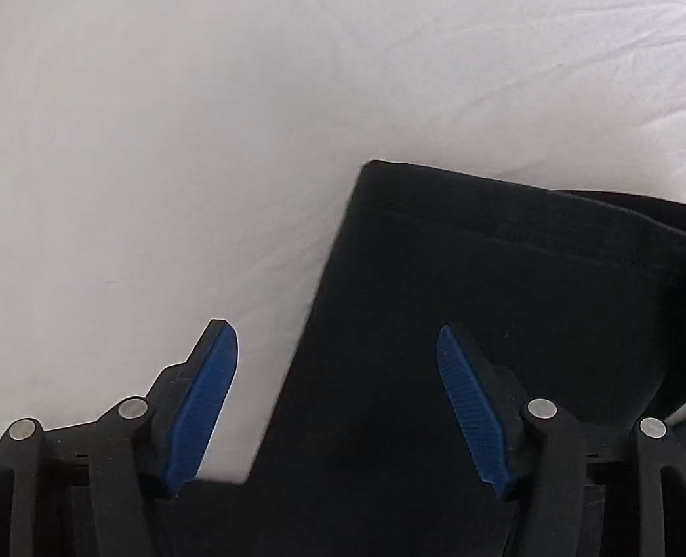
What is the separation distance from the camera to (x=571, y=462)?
0.213 feet

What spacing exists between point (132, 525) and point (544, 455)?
76mm

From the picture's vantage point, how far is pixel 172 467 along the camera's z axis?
0.232 feet

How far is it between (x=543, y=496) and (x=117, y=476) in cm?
7.7

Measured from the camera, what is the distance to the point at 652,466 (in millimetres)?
59

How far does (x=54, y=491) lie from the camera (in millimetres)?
61

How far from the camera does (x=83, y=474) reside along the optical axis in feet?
0.22

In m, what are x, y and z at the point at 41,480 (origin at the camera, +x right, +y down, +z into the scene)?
(-0.060, 0.043, 0.058)

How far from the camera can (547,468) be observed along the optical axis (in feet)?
0.21

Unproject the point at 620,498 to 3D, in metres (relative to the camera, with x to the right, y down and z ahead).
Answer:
(0.056, 0.048, 0.060)

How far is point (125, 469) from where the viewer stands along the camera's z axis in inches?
2.50

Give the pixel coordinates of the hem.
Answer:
[545, 242]

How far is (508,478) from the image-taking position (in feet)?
0.23
